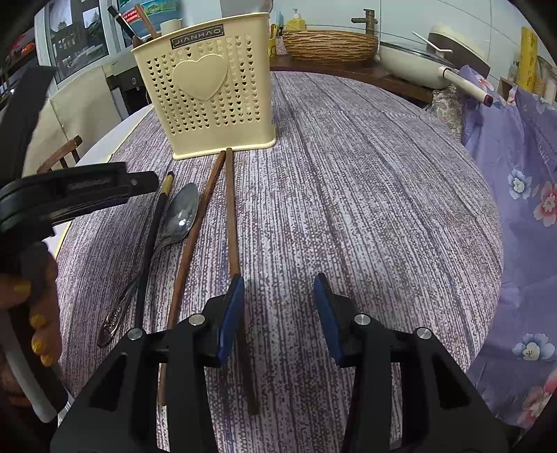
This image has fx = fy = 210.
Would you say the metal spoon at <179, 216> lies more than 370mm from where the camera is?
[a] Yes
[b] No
[b]
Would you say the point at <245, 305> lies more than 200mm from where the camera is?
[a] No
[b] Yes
[a]
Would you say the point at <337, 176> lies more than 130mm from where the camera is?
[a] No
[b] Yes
[b]
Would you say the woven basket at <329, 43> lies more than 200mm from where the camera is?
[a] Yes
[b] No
[a]
